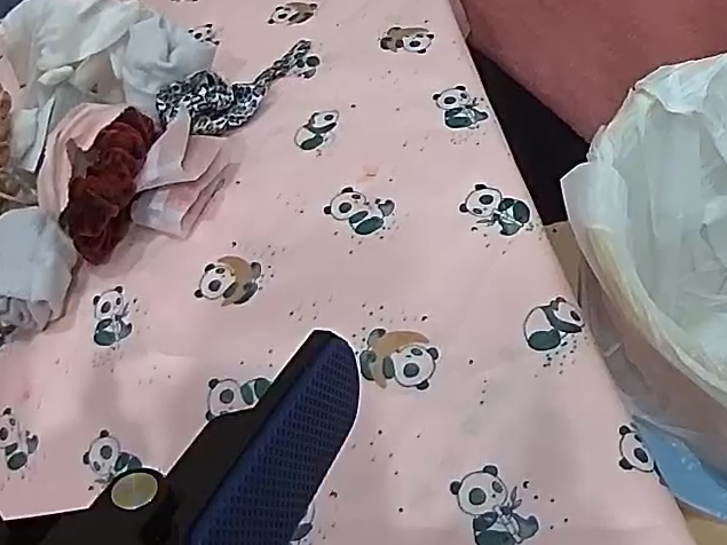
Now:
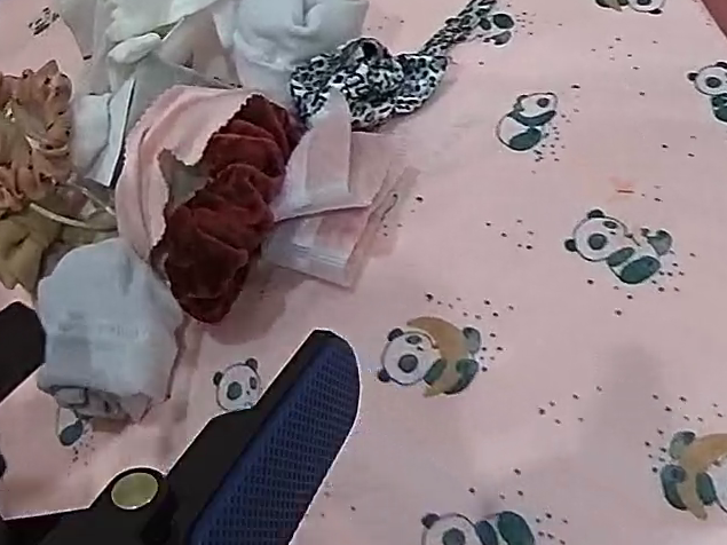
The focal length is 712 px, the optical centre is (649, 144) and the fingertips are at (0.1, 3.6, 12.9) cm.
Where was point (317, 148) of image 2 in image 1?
[166, 141]
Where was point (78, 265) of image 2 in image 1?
[9, 219]
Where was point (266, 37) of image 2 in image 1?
[142, 70]
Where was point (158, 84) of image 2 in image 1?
[70, 101]
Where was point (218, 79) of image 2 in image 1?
[112, 100]
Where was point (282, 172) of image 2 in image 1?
[143, 156]
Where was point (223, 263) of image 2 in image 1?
[101, 212]
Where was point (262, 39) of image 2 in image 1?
[140, 71]
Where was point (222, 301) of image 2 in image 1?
[101, 242]
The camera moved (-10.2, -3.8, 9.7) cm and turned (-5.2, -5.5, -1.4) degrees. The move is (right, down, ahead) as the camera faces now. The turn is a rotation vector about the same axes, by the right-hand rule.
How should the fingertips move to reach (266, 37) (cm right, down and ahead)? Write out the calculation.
In image 1: (142, 70)
Lens distortion: too large to triangulate
Depth ~ 25.5 cm
Right of the camera ~ -15.5 cm
Down from the camera ~ -4.3 cm
Offset = (right, down, depth) - fingertips = (-15.5, -4.3, 25.5) - (0.1, 3.6, 12.9) = (-15.6, -7.9, 12.6) cm
Would closing now pinch that exact spot? no
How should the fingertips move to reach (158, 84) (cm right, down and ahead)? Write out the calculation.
In image 1: (70, 101)
Lens distortion: too large to triangulate
Depth ~ 24.2 cm
Right of the camera ~ -20.3 cm
Down from the camera ~ -2.5 cm
Offset = (right, down, depth) - fingertips = (-20.3, -2.5, 24.2) - (0.1, 3.6, 12.9) = (-20.4, -6.1, 11.3) cm
Would closing now pinch that exact spot? no
